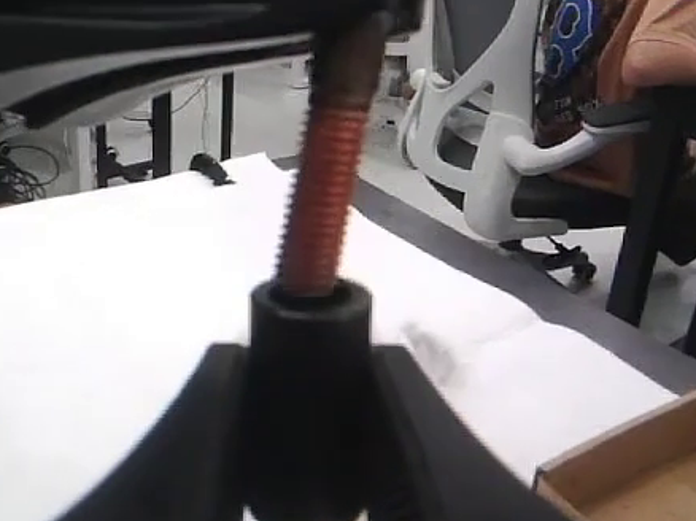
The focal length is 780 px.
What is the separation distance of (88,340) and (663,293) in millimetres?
1903

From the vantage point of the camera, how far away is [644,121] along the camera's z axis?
1.466 m

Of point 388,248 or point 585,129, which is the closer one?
point 388,248

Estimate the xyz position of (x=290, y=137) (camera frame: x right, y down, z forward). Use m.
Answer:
(-0.239, -0.507, 3.189)

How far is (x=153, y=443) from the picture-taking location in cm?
8.9

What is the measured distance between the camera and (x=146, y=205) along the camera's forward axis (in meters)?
0.765

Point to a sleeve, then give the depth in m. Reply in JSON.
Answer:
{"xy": [310, 396], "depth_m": 0.105}

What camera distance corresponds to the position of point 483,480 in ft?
0.275

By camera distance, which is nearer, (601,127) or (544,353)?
(544,353)

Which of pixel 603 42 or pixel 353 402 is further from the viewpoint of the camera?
pixel 603 42

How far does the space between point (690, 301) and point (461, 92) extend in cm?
92.5

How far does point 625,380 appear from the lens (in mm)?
582

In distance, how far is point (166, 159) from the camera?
2.475 m

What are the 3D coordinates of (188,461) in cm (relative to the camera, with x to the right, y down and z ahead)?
(-1.7, 2.1, 8.5)

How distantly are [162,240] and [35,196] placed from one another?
1.504 metres

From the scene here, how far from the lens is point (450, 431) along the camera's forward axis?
9.4 centimetres

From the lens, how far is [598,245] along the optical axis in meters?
2.309

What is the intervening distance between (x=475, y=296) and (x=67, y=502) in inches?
14.39
